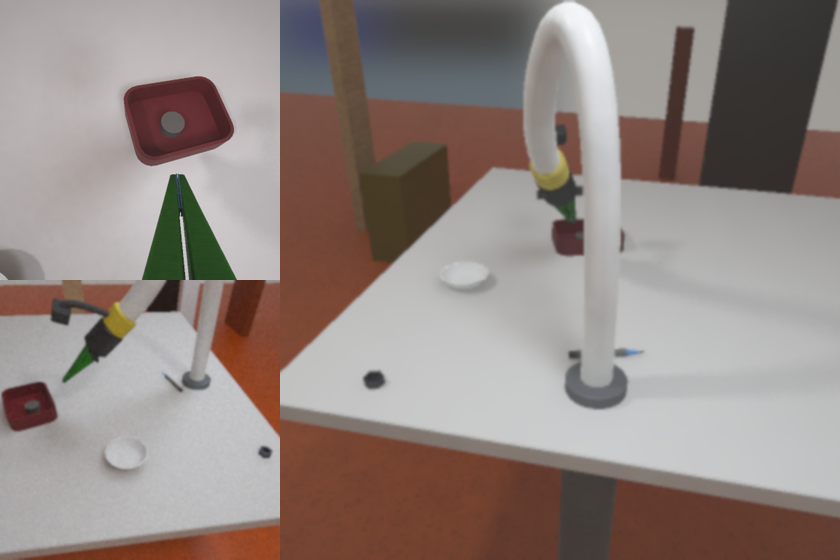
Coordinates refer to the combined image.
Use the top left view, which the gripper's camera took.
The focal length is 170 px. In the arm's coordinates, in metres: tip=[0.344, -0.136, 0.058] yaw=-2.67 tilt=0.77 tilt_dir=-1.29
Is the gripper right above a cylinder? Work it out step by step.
Cylinder: pixel (171, 124)
Spot straight below the gripper: (161, 186)
Gap right in the picture ≈ 0.011 m
Gap up in the picture ≈ 0.088 m
Picture right, in the arm's axes = (cos(yaw), sin(yaw)) = (cos(-2.67), sin(-2.67)) = (-0.891, -0.454)
Picture up, in the arm's axes = (-sin(yaw), cos(yaw)) = (0.454, -0.891)
Move = gap right · picture right + gap up · picture up = 0.011 · (-0.891, -0.454) + 0.088 · (0.454, -0.891) = (0.030, -0.083) m
New position = tip + move = (0.344, -0.136) + (0.030, -0.083) = (0.374, -0.219) m
Distance to move = √(0.030² + (-0.083)²) = 0.088 m
Lined up (within 0.02 m)? 0.088 ≥ 0.02, so no
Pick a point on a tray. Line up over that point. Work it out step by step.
Tray: pixel (183, 101)
Spot straight below the gripper: (161, 186)
Gap right in the picture ≈ 0.037 m
Gap up in the picture ≈ 0.145 m
Picture right, in the arm's axes = (cos(yaw), sin(yaw)) = (cos(-2.67), sin(-2.67)) = (-0.891, -0.454)
Picture up, in the arm's axes = (-sin(yaw), cos(yaw)) = (0.454, -0.891)
Move = gap right · picture right + gap up · picture up = 0.037 · (-0.891, -0.454) + 0.145 · (0.454, -0.891) = (0.033, -0.146) m
New position = tip + move = (0.344, -0.136) + (0.033, -0.146) = (0.377, -0.282) m
Distance to move = √(0.033² + (-0.146)²) = 0.150 m
Lined up before the move (within 0.02 m)? 0.150 ≥ 0.02, so no
